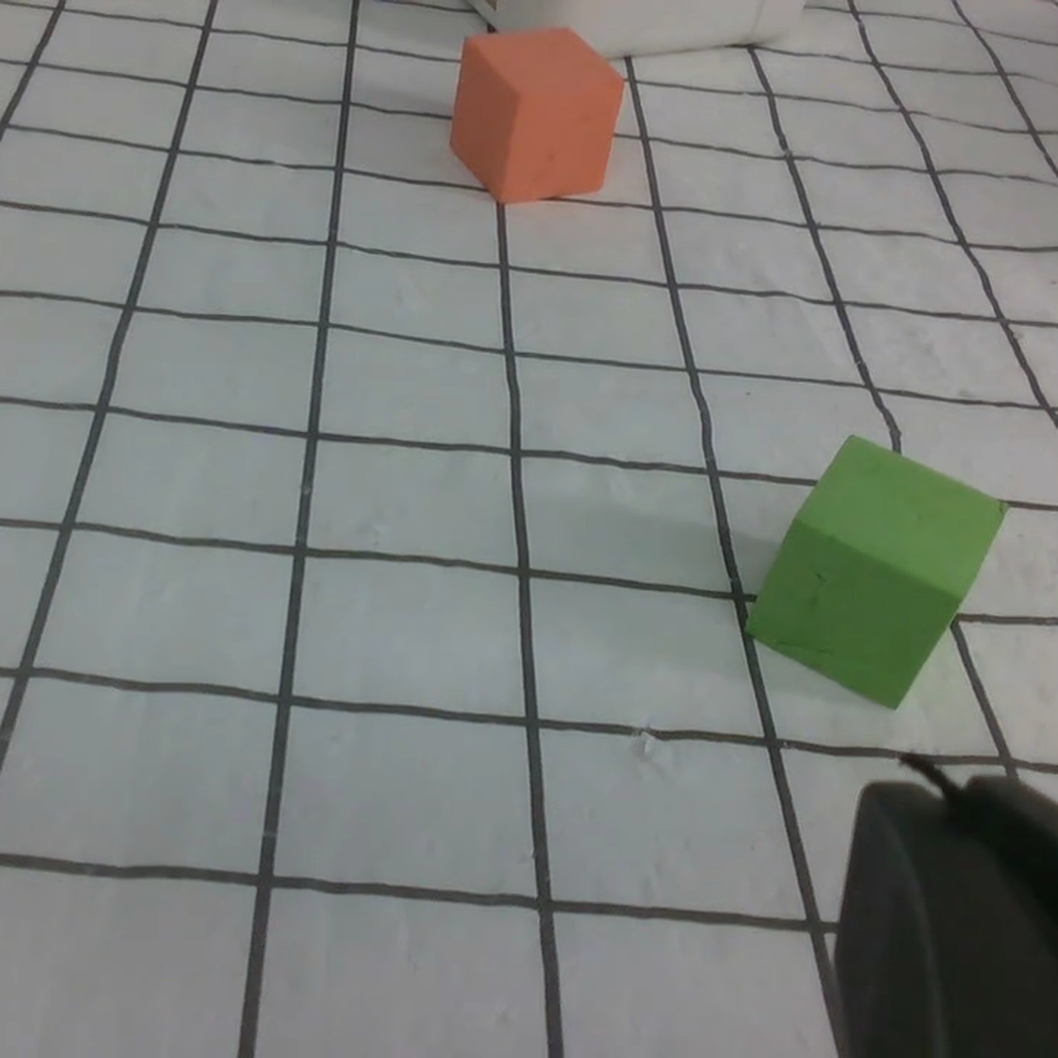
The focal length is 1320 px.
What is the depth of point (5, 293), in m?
0.33
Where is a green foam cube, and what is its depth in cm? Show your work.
Location: (891, 534)
Edges: (822, 673), (924, 468)
Size in pixels = sqrt((924 - 822)^2 + (673 - 468)^2) = 229 px
Actual size: about 4.6 cm
Distance = focal length * actual size / size in pixels = 1320 * 4.6 / 229 = 26.5 cm
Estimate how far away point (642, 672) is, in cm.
26.7
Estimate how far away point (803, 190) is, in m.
0.42
